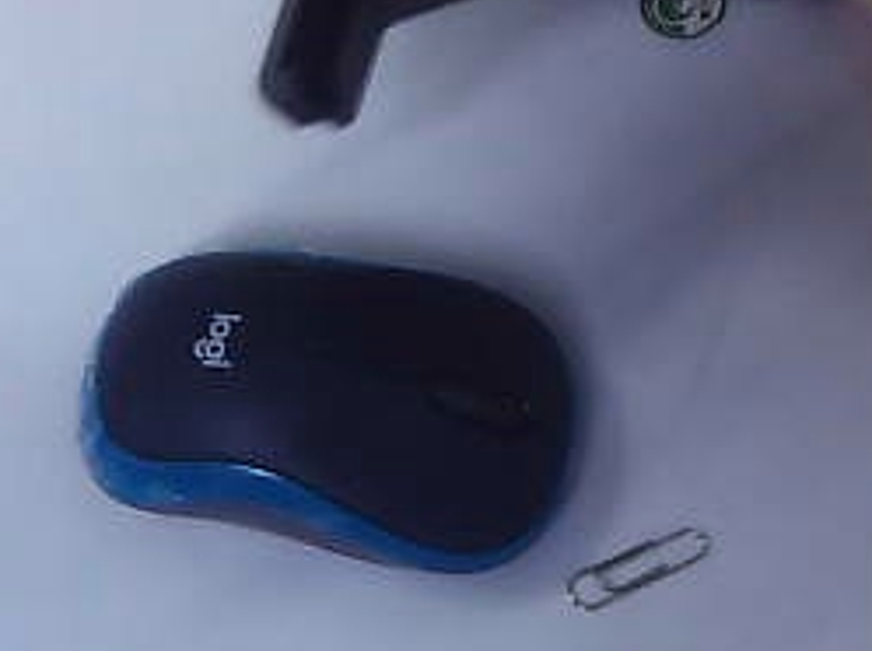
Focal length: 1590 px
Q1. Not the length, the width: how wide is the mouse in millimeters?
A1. 54

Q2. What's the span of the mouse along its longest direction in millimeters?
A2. 93

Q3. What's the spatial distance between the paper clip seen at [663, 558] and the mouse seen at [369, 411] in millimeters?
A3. 66

